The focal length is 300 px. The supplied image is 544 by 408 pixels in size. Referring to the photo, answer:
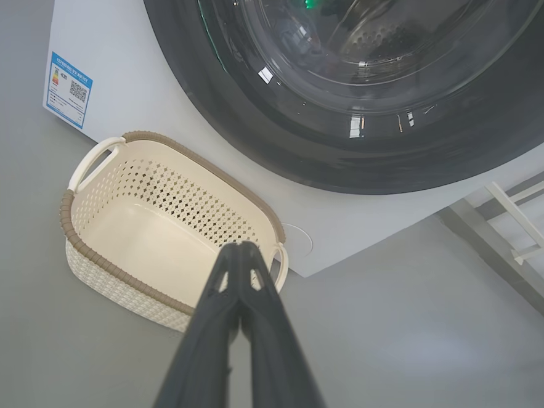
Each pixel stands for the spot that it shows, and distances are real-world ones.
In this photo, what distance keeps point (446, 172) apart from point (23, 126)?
0.552 m

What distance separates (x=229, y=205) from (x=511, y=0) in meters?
0.373

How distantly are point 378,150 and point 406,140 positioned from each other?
29 millimetres

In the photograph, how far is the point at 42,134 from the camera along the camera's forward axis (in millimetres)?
408

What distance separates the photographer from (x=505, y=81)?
279 millimetres

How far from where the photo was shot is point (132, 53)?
1.081 feet

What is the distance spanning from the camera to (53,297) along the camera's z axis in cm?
32.8

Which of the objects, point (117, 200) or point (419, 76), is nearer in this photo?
point (419, 76)

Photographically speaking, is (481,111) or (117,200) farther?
(117,200)

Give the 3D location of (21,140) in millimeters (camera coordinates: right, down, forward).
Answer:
(-350, -89, 385)

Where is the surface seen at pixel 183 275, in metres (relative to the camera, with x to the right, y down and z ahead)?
(-0.129, 0.106, 0.437)

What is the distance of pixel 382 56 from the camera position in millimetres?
322

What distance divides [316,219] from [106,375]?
0.339m

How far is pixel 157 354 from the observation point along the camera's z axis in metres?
0.376

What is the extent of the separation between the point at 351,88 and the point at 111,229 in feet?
1.208

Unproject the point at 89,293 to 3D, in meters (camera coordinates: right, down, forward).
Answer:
(-0.225, 0.111, 0.355)

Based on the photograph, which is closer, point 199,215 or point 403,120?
point 403,120

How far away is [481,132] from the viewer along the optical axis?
0.300 metres

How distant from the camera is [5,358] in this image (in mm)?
273

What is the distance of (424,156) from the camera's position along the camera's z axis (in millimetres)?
328

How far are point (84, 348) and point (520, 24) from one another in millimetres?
536
